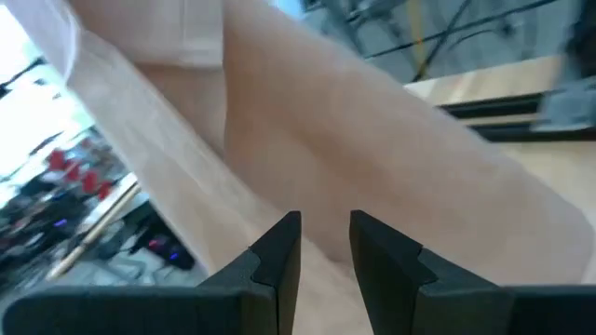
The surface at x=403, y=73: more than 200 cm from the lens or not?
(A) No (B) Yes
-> B
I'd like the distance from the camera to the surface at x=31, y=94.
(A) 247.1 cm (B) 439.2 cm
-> A
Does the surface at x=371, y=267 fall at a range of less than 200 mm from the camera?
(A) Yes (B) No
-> A
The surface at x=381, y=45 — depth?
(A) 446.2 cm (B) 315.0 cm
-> B
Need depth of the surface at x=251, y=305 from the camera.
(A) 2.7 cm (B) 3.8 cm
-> B
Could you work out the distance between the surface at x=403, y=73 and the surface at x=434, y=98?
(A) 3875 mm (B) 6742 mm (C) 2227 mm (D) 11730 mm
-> C
